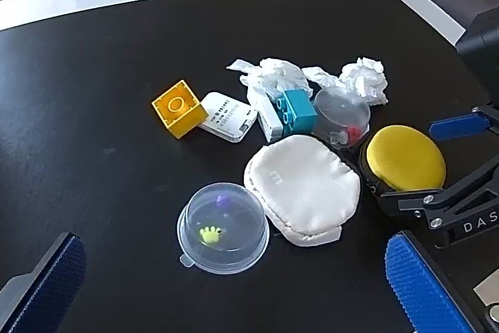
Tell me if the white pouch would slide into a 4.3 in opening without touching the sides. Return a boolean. true
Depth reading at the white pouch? 9.9 in
